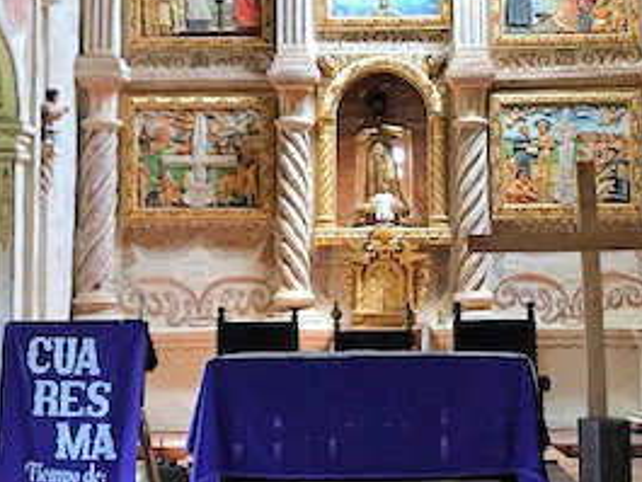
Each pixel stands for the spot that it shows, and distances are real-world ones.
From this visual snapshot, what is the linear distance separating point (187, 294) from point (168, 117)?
5.71 ft

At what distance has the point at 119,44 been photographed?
1303 centimetres

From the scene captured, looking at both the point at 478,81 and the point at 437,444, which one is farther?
the point at 478,81

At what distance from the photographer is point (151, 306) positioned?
12881 mm

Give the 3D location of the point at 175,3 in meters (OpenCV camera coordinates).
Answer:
(-1.45, -2.37, 13.14)

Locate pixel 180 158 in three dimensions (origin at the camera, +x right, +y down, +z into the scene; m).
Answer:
(-1.37, -0.81, 12.99)

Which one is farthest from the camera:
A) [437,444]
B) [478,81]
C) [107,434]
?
[478,81]

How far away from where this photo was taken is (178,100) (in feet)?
42.6

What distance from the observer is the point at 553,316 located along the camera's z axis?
12649 millimetres

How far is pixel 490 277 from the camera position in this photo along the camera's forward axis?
41.6ft

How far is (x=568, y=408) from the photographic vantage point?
41.1 feet

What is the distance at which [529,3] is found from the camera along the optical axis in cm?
1288

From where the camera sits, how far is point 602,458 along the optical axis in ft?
19.5

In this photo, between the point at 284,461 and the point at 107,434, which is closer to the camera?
the point at 107,434

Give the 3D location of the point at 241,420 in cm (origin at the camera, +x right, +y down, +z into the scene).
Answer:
(-40, 91, 678)

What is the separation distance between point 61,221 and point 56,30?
1774 mm

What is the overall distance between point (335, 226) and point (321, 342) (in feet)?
3.95

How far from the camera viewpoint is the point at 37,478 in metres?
4.30

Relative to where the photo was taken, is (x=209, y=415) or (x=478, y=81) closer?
(x=209, y=415)

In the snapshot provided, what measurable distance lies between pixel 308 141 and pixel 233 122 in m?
0.80

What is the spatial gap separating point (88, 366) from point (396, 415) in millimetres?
2643

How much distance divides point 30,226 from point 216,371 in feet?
16.7

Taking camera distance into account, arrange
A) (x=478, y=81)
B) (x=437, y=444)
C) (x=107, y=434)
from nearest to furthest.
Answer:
(x=107, y=434) → (x=437, y=444) → (x=478, y=81)
